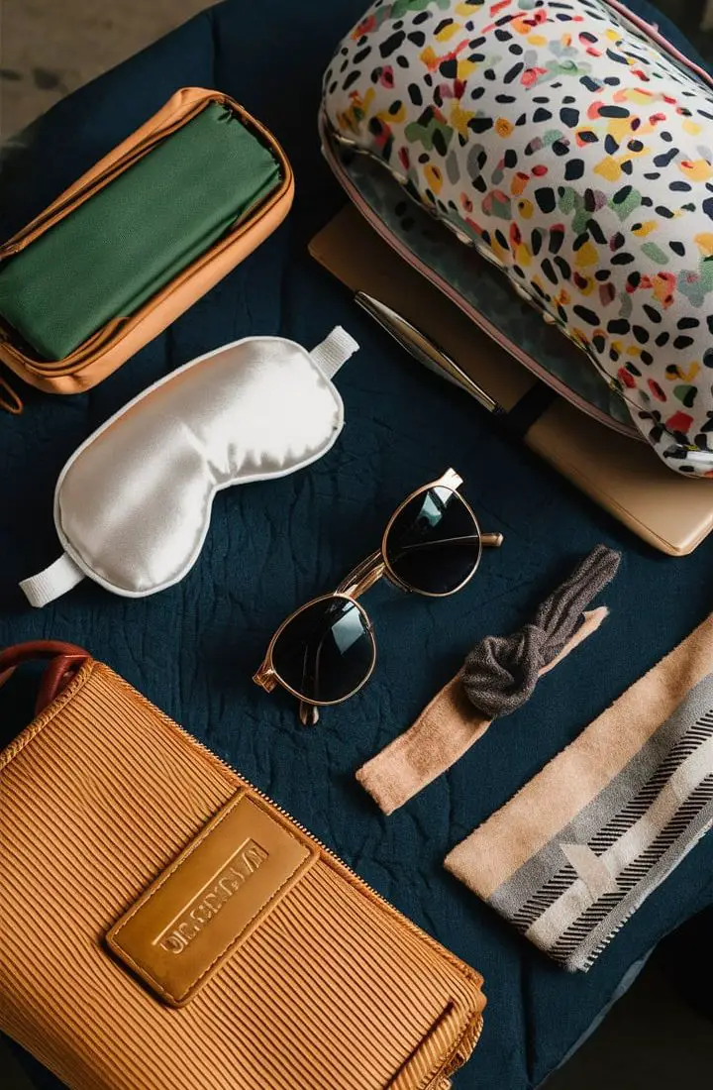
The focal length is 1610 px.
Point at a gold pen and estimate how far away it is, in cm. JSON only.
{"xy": [426, 350], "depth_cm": 87.2}
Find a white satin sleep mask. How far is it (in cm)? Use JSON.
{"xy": [189, 460], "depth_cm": 83.1}
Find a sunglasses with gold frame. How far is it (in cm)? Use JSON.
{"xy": [340, 617], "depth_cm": 83.8}
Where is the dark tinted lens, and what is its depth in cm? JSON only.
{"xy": [325, 650], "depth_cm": 83.1}
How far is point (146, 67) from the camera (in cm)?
92.2
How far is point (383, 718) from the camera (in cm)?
84.0
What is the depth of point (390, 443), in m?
0.878
